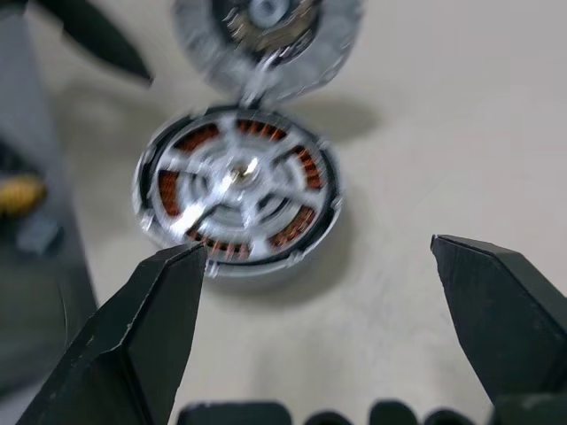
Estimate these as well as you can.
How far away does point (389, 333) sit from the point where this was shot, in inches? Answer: 6.6
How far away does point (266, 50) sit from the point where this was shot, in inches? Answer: 7.0
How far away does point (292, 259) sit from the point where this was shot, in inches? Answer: 5.8
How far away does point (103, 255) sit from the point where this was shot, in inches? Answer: 6.8
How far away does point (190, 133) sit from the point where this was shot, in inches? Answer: 6.7
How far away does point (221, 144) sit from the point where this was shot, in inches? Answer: 6.7
